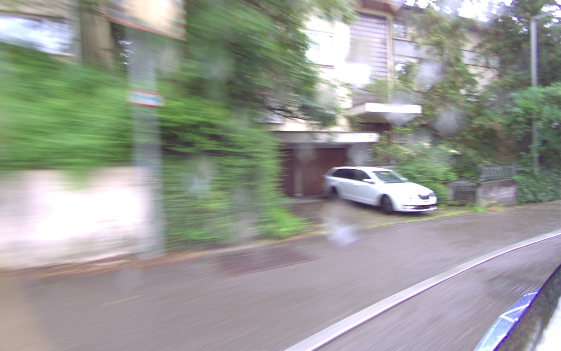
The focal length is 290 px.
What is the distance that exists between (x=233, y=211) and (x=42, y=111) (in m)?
3.70

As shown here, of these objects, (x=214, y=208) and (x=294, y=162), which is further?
(x=294, y=162)

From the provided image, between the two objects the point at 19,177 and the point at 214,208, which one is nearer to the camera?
the point at 19,177

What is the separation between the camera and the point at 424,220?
853cm

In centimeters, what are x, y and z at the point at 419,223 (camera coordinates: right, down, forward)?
(403, 138, 817)

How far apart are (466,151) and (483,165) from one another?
1.10 m

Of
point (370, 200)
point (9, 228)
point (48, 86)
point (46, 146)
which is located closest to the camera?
point (9, 228)

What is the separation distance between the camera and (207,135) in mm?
5361

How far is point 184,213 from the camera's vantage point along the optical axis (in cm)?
490

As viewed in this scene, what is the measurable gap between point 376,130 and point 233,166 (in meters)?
9.36

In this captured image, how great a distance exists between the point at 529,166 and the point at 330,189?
27.8 feet

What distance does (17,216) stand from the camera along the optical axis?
3909 millimetres

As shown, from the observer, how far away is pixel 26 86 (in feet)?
20.9

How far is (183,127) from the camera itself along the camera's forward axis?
5345 mm

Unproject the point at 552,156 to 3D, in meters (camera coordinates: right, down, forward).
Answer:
(13.11, -0.74, 13.77)

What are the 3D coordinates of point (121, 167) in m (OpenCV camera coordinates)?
(-2.42, -0.07, 4.52)

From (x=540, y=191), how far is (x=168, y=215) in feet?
50.6

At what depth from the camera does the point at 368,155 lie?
13.1 meters

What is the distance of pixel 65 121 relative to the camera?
5.05 m

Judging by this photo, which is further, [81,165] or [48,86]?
[48,86]

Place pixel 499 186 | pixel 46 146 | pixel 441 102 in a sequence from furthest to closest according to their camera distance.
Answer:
pixel 441 102, pixel 499 186, pixel 46 146

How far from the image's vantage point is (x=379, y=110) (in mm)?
13568

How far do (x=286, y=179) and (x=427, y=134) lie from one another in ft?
28.5
